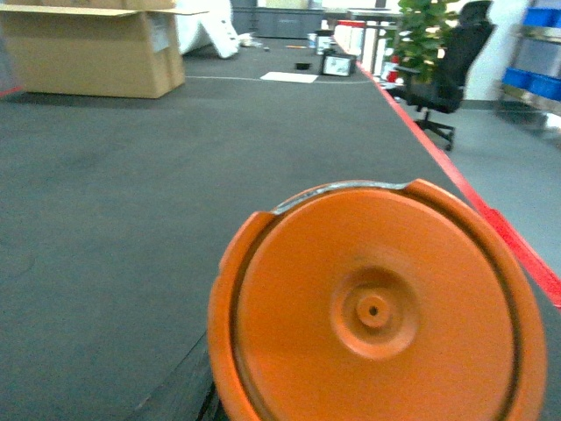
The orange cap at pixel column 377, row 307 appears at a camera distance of 7.4 centimeters.
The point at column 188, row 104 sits 110.6 centimeters from the camera.
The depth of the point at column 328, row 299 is 7.6 centimeters.
